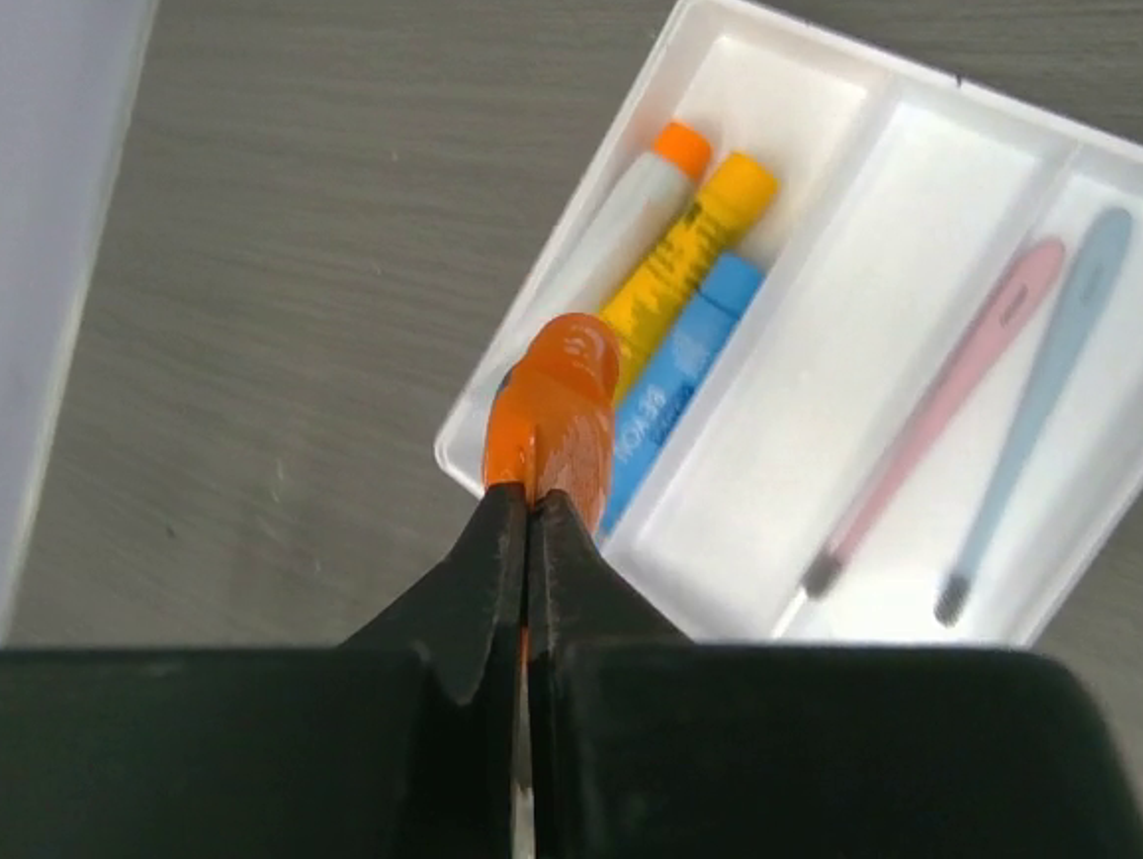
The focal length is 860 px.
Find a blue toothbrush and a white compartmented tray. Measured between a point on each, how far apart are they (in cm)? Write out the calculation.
Blue toothbrush: at (1096, 270), depth ≈ 34.8 cm
White compartmented tray: at (938, 175), depth ≈ 38.1 cm
Difference across the image ≈ 6.9 cm
Depth difference = 38.1 − 34.8 = 3.3 cm
Distance = √(difference across the image² + depth difference²) = √(6.9² + 3.3²) = 7.6 cm
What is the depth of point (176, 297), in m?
0.617
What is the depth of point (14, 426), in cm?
69.7
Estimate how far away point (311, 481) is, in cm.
54.4
